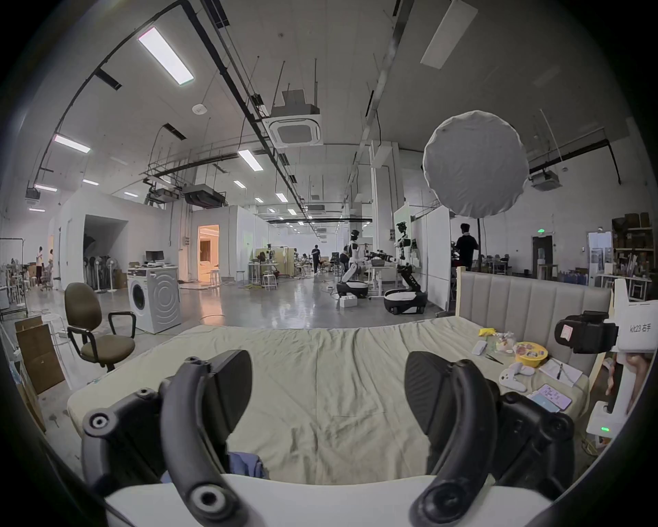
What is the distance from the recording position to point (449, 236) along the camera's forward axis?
261.3 cm

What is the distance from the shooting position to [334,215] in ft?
26.456

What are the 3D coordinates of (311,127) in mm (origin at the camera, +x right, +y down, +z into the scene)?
(-327, -2442, 2929)

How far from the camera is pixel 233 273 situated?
21.754ft

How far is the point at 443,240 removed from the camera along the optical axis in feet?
9.317

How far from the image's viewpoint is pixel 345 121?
16.205ft

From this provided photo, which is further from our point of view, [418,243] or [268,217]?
[268,217]

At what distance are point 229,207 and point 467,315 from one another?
7906 mm

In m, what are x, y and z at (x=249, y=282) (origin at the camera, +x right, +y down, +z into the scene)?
(-2.912, 0.652, 6.749)

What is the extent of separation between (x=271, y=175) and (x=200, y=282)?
496.0cm

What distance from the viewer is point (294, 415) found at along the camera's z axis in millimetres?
462

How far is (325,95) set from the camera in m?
3.872

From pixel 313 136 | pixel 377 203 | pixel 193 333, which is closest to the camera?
pixel 193 333

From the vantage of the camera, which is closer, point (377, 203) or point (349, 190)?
point (377, 203)

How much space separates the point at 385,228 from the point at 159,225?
8.217 meters

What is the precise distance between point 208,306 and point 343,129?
249.55 inches

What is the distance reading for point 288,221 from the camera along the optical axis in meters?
7.593

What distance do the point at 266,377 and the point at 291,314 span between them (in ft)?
9.092

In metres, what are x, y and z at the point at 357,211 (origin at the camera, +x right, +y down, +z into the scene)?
(1.164, -2.136, 7.712)

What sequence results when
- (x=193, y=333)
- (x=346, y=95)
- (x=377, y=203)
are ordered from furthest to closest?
(x=377, y=203)
(x=346, y=95)
(x=193, y=333)

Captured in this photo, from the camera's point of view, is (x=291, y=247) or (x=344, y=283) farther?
(x=291, y=247)

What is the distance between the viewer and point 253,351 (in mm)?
879

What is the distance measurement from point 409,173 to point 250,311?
22.629 ft
